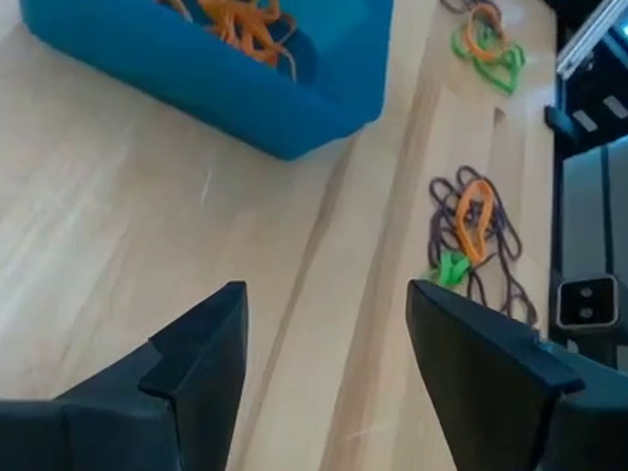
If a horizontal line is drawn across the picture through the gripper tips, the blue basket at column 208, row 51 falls above it.
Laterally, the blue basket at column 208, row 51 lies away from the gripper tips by 4.4 cm left.
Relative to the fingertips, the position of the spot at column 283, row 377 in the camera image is lower.
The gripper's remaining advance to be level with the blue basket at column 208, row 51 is 12.4 cm.
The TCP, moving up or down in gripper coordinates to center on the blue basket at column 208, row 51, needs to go 5.9 cm up.
